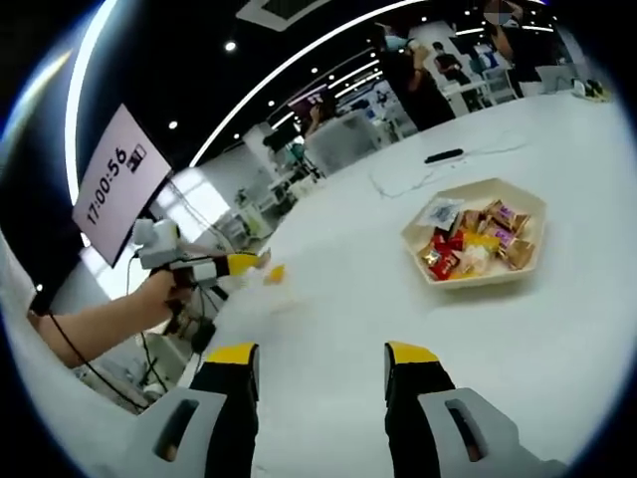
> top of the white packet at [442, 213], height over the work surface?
3 centimeters
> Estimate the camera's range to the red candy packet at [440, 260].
22 centimeters
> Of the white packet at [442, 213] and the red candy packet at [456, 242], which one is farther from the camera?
the white packet
